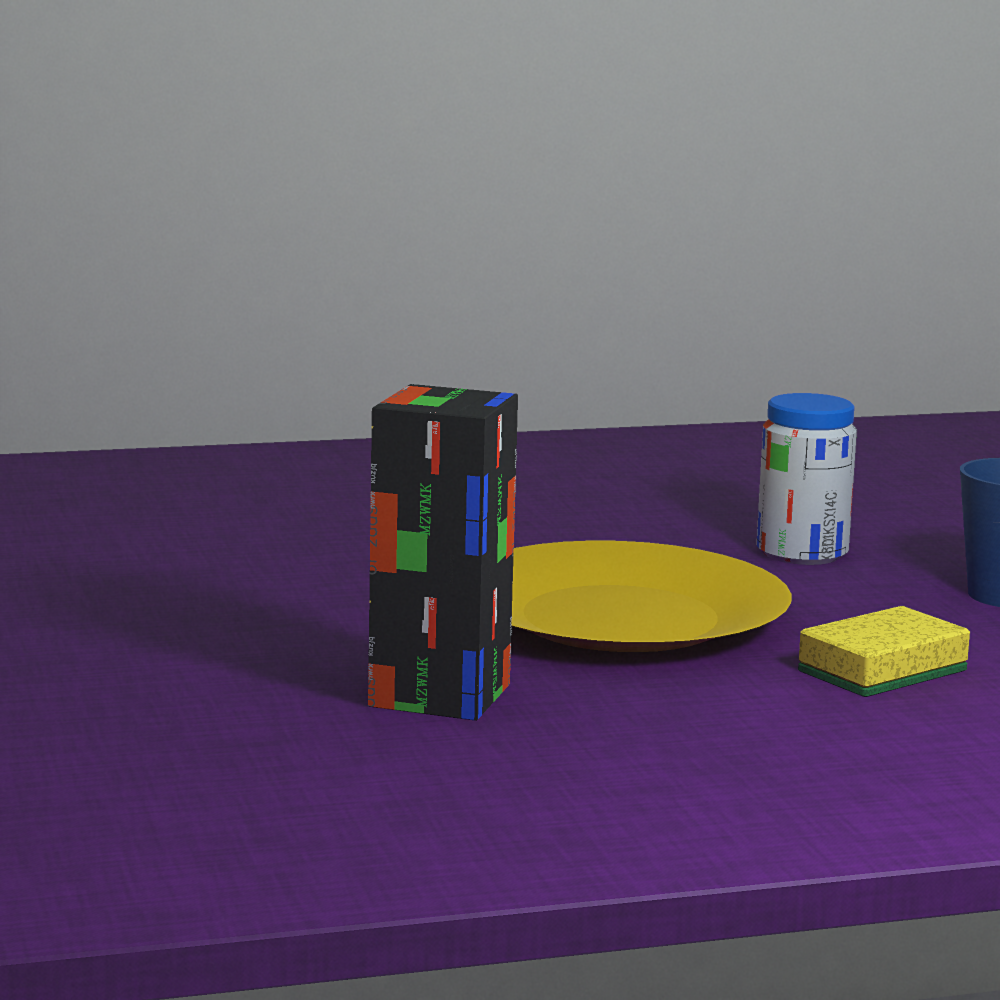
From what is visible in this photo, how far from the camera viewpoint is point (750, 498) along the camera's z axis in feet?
6.71

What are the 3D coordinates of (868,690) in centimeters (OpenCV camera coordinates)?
(23.8, 12.3, 157.3)

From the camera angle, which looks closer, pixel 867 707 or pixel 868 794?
pixel 868 794

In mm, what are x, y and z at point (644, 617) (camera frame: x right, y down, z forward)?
(102, 83, 1710)

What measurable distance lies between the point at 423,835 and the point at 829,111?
3.682ft

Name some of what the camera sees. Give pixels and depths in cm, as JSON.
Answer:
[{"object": "sponge", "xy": [883, 650], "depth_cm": 157.5}, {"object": "jar", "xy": [806, 478], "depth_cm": 183.6}]

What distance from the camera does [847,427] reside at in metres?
1.84

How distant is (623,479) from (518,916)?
88.1cm

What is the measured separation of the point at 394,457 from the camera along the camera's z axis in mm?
1485

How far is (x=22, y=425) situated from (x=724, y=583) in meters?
0.69

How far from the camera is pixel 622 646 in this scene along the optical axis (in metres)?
1.63

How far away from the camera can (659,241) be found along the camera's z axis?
2.24 m

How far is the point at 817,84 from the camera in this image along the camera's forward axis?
2245mm

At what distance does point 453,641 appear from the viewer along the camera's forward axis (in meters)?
1.50

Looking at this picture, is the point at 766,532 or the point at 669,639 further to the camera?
the point at 766,532

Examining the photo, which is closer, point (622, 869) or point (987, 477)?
point (622, 869)

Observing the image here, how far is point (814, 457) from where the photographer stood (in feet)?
6.01

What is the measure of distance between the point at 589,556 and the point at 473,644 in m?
0.32
